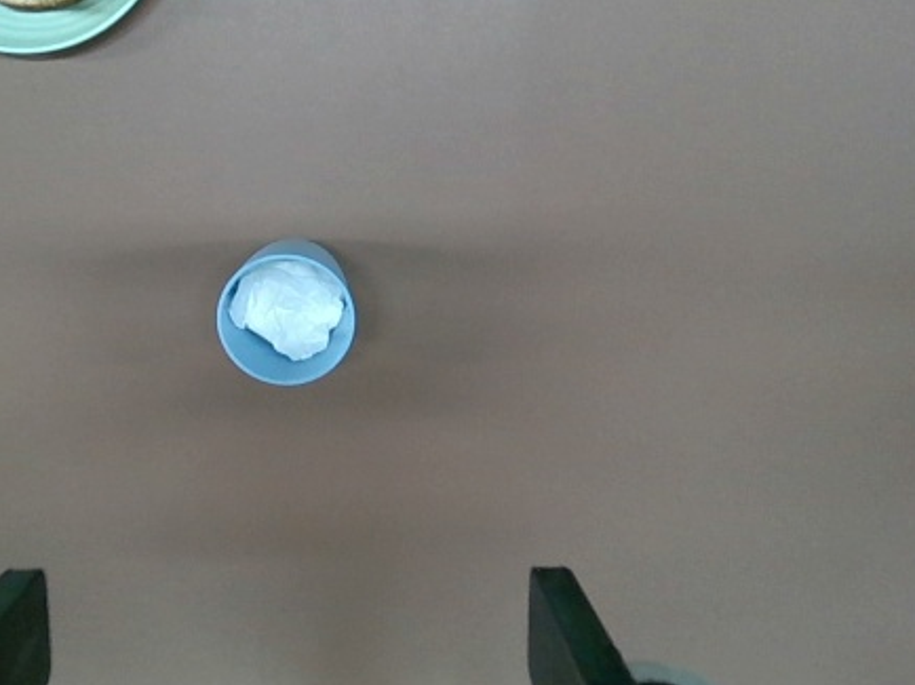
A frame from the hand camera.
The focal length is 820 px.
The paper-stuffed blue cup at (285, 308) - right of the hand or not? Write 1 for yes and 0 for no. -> 0
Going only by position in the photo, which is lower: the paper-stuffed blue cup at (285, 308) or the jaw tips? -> the jaw tips
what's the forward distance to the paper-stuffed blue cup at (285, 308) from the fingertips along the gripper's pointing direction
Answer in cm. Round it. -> 34 centimeters
